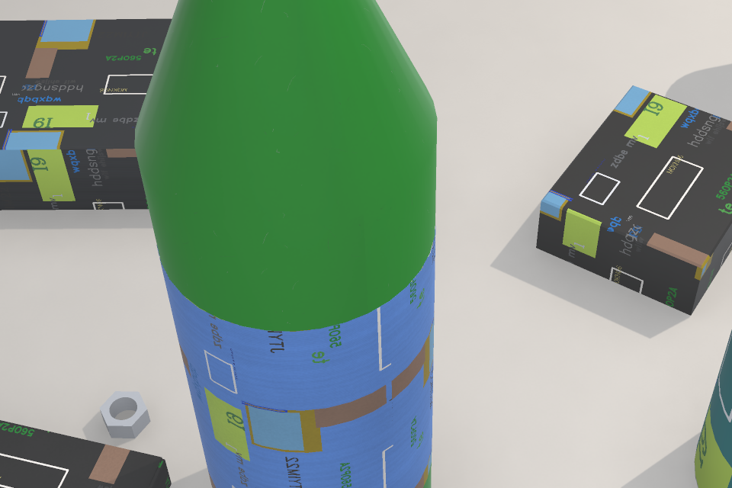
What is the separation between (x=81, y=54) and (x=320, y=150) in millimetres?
325

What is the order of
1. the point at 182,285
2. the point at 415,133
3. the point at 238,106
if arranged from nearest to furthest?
the point at 238,106, the point at 415,133, the point at 182,285

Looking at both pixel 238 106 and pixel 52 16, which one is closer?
pixel 238 106

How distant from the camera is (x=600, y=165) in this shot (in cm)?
51.7

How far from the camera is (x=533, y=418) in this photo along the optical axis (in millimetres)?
466

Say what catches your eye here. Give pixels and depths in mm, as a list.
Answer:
- nut (120, 406): 471 mm

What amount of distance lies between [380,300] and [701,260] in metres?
0.213

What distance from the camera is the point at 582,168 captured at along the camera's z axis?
51.6 centimetres

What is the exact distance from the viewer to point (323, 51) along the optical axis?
26.6cm

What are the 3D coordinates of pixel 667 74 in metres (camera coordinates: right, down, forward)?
(0.150, -0.084, 0.604)

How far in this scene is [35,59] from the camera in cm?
56.5

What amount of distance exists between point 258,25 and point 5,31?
357 mm

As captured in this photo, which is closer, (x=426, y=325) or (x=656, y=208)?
(x=426, y=325)

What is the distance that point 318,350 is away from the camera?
1.024 feet

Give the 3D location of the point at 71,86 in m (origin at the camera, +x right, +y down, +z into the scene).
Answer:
(-0.134, -0.071, 0.551)

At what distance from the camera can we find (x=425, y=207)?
305 millimetres

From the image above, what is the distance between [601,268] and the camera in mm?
510

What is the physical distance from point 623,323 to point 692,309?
2.9 cm
